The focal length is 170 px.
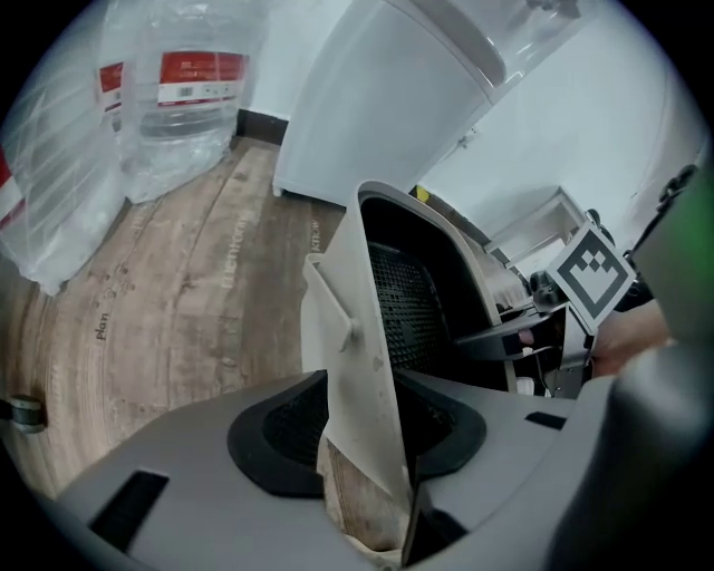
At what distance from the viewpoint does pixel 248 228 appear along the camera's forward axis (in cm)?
25.2

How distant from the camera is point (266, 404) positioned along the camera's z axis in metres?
0.048

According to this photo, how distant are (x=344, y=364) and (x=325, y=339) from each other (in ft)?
0.089

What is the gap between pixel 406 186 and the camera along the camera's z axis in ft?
1.146

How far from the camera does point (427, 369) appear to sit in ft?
0.547

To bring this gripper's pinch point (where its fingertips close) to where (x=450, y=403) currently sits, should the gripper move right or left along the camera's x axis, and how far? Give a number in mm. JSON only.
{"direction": "right", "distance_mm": 26}

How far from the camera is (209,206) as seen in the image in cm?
22.6

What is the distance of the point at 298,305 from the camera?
9.70 inches

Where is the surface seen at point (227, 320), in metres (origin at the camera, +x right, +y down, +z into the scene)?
(-0.169, 0.043, 0.188)

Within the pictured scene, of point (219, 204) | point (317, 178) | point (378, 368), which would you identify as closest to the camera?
point (378, 368)

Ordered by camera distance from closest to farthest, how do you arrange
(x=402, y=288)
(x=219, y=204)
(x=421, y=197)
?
1. (x=402, y=288)
2. (x=219, y=204)
3. (x=421, y=197)

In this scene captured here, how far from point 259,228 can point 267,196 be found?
0.088 metres

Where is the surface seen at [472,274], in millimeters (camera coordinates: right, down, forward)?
(133, -15, 169)

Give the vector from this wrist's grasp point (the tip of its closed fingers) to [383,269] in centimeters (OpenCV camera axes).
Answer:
(2.4, -7.5, 8.2)

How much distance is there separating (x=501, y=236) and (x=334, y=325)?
1503mm

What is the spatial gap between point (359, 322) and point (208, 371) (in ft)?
0.683

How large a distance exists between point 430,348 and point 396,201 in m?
0.162

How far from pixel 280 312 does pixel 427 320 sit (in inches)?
7.77

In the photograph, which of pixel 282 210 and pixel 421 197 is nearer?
pixel 282 210

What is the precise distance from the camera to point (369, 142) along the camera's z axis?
0.804 ft

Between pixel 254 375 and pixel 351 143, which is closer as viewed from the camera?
pixel 254 375

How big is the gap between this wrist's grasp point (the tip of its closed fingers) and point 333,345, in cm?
2.7

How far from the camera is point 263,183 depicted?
304 mm

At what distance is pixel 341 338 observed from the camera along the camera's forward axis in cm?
10.0

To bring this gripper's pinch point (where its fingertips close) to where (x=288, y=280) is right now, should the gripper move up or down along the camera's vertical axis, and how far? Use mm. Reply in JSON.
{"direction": "up", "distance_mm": 65}

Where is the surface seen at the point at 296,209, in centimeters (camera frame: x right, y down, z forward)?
(-12.3, -16.4, 32.0)

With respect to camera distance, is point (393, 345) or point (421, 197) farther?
point (421, 197)
